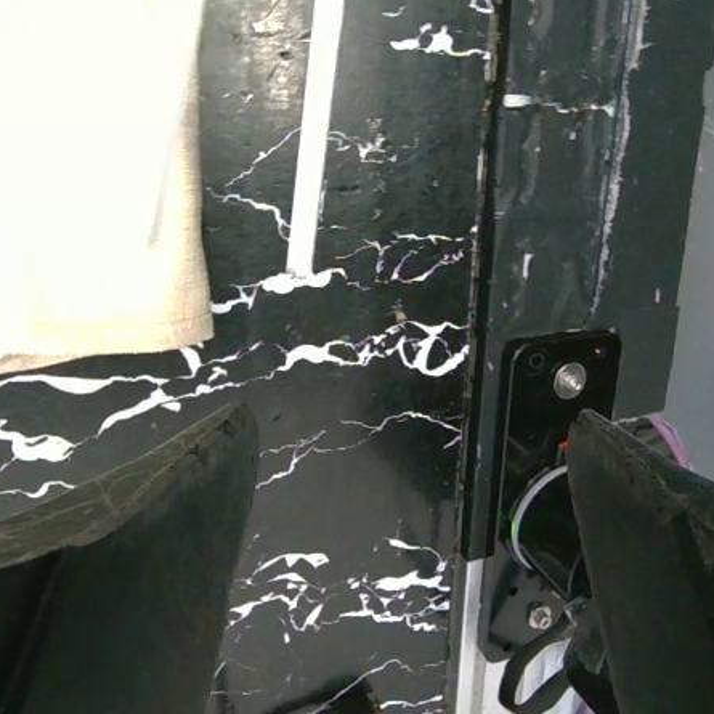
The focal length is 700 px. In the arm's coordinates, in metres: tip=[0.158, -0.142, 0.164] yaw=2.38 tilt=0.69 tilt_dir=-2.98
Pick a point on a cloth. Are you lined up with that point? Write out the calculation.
Cloth: at (48, 44)
Where the gripper would land if lowered vertically: (245, 267)
Offset right in the image ≈ -0.058 m
Offset up in the image ≈ 0.080 m
Image right, in the arm's axes = (cos(yaw), sin(yaw)) = (cos(2.38), sin(2.38)) = (-0.724, 0.690)
Image up, in the arm's axes = (-sin(yaw), cos(yaw)) = (-0.690, -0.724)
Move = offset right × image right + offset up × image up = -0.058 × (-0.724, 0.690) + 0.080 × (-0.690, -0.724) = (-0.013, -0.098) m
Goal = tip + move = (0.158, -0.142) + (-0.013, -0.098) = (0.145, -0.240) m
Distance to move = √((-0.013)² + (-0.098)²) = 0.099 m
Lined up (within 0.02 m)? 0.099 ≥ 0.02, so no
